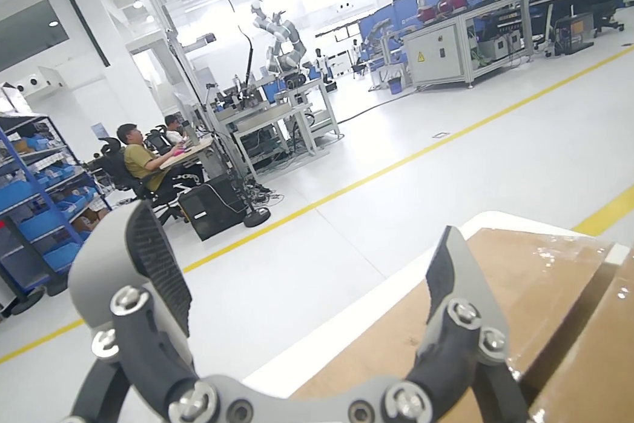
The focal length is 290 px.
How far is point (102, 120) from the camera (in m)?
5.01
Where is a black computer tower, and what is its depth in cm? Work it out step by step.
Pixel: (212, 206)
Edges: (189, 219), (238, 194)
Size in pixels = sqrt((238 - 189)**2 + (219 - 194)**2) = 55 px
True size ~ 49.0 cm
Depth = focal length * true size / size in pixels = 290 * 49.0 / 55 = 258.4 cm
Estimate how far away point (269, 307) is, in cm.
158.5
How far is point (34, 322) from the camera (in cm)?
244.0
